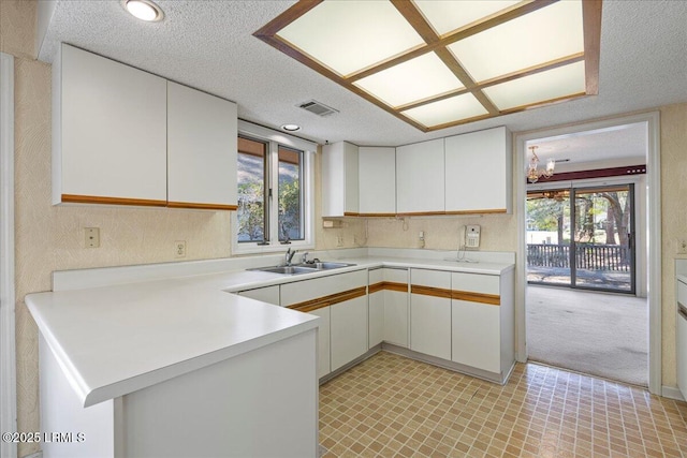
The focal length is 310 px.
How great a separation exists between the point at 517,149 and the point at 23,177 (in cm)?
370

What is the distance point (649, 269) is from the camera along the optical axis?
8.14ft

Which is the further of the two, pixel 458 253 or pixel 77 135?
pixel 458 253

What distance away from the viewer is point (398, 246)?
383 centimetres

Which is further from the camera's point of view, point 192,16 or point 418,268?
point 418,268

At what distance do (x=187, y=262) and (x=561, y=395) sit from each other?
2.99 m

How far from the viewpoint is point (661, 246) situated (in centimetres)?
242

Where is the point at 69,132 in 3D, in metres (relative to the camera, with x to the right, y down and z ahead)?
(-1.35, -0.48, 1.53)

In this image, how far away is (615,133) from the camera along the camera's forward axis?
12.6 ft

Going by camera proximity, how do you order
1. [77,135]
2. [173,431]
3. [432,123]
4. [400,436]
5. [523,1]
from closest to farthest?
1. [173,431]
2. [523,1]
3. [77,135]
4. [400,436]
5. [432,123]

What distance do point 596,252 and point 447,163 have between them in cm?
505

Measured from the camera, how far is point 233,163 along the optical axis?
224cm

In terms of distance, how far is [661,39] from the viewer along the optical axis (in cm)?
156

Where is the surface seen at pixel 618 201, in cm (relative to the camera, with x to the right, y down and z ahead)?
(517, -52, 585)

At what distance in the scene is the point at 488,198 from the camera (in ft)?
9.50

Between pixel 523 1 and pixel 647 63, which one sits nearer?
pixel 523 1

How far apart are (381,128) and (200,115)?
155cm

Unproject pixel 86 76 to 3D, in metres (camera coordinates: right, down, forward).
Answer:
(-1.31, -0.78, 1.59)

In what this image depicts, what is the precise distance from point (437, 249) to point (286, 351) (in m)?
2.72

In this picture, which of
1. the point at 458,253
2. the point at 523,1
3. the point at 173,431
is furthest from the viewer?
the point at 458,253

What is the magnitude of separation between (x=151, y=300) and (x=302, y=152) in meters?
2.29

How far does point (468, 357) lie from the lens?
8.80ft

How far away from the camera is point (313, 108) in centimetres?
241
